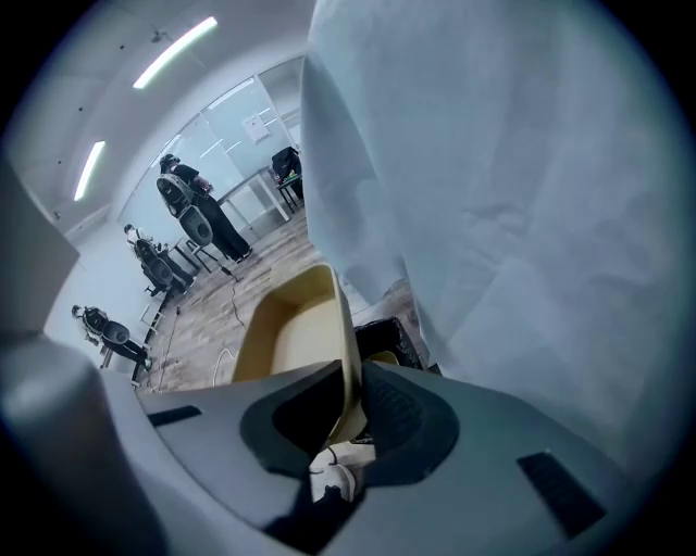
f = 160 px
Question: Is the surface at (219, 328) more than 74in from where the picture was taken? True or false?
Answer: False.

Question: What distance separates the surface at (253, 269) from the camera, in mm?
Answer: Maybe 1558mm.

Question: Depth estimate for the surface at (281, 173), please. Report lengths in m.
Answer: Looks like 1.90m.

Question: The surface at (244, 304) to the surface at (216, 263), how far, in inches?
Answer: 70in or so.

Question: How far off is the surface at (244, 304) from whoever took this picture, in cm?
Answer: Roughly 124cm.

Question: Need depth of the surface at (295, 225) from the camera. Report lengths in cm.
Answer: It's roughly 184cm from the lens.

